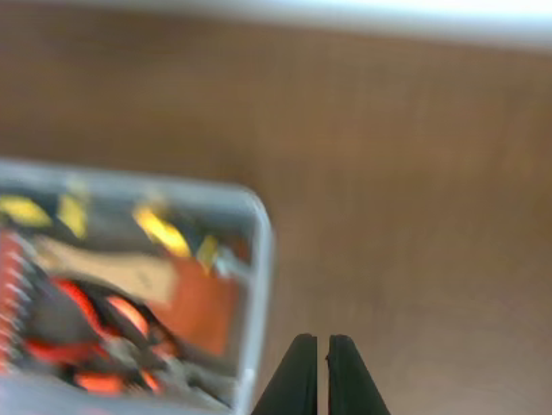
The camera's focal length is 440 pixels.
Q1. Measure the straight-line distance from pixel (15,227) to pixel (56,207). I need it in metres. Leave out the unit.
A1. 0.053

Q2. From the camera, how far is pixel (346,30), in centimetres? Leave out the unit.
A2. 41.8

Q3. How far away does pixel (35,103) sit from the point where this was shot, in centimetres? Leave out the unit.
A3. 46.3

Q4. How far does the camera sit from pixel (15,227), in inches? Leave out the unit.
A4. 17.2

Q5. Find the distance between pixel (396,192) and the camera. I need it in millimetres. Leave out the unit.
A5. 384

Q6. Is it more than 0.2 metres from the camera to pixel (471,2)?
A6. Yes

